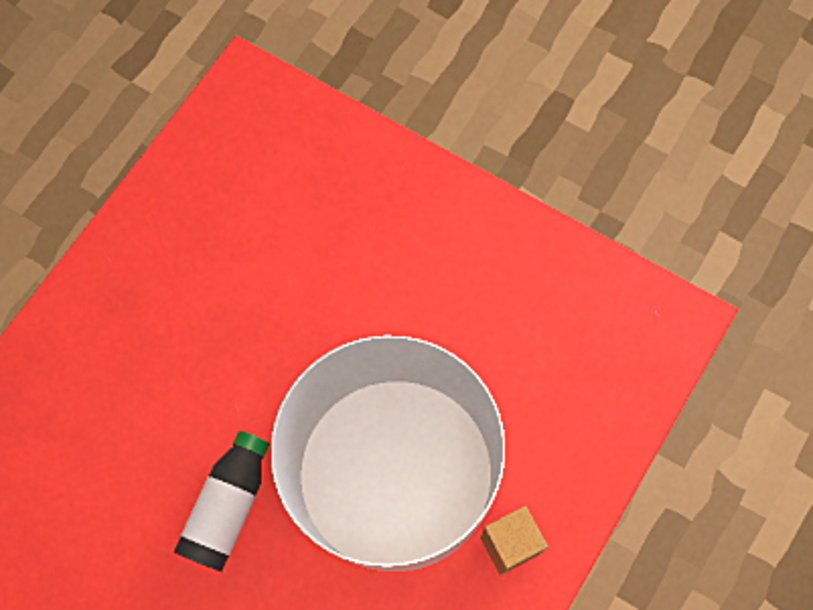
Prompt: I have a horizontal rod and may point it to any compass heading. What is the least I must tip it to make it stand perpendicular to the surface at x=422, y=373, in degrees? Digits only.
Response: 3

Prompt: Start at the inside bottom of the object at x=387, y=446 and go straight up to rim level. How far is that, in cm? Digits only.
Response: 11.9

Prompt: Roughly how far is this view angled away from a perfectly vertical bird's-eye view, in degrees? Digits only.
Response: 20

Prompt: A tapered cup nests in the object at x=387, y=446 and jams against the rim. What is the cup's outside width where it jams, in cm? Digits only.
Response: 17.5

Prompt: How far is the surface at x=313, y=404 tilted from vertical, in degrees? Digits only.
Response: 2

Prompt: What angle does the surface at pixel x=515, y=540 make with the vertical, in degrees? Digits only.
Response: 90

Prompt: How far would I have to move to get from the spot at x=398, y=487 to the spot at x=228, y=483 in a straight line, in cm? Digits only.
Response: 14.7

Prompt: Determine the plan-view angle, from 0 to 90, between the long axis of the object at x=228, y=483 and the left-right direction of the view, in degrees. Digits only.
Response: 68

